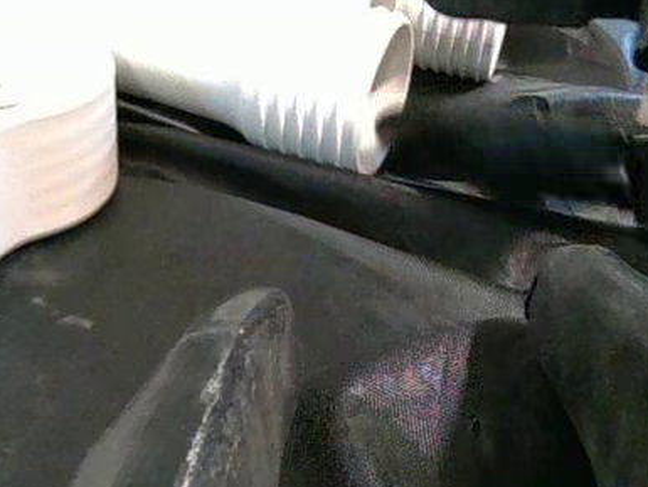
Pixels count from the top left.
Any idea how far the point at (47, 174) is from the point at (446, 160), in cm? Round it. Measured in 3D, the distance from the point at (47, 174) to the point at (446, 160) is 10 centimeters.
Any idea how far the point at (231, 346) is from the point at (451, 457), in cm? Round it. Measured in 3D, the distance from the point at (231, 346) to the point at (451, 457) is 4 centimeters.
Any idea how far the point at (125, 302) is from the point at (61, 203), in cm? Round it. Measured in 3D, the distance from the point at (125, 302) to the point at (61, 203) is 3 centimeters.
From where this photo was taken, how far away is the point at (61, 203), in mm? The distance from the camera to the point at (61, 203) is 147 millimeters.
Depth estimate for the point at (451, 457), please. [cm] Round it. In this image, the depth of the point at (451, 457) is roughly 10 centimeters.
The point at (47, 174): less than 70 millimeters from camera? Nope.
